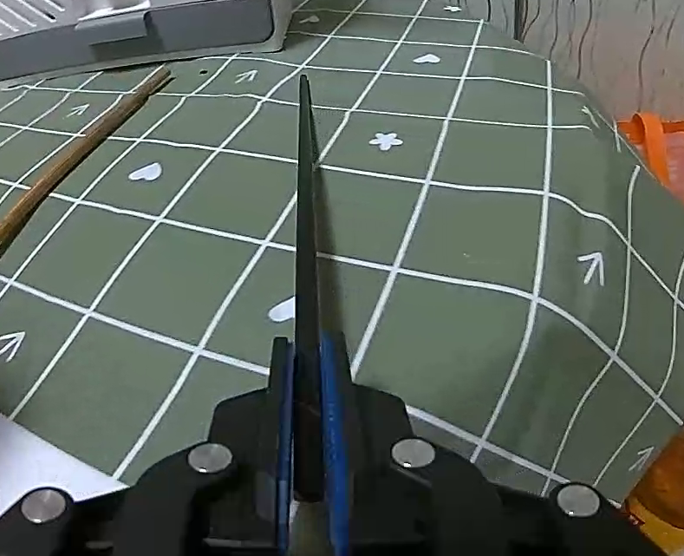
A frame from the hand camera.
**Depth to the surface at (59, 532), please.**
About 6.2 centimetres from the camera.

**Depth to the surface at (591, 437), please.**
About 18.4 centimetres from the camera.

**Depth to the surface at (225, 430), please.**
About 9.2 centimetres from the camera.

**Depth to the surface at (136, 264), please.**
About 18.9 centimetres from the camera.

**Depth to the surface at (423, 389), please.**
About 14.8 centimetres from the camera.

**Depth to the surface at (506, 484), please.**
About 16.0 centimetres from the camera.

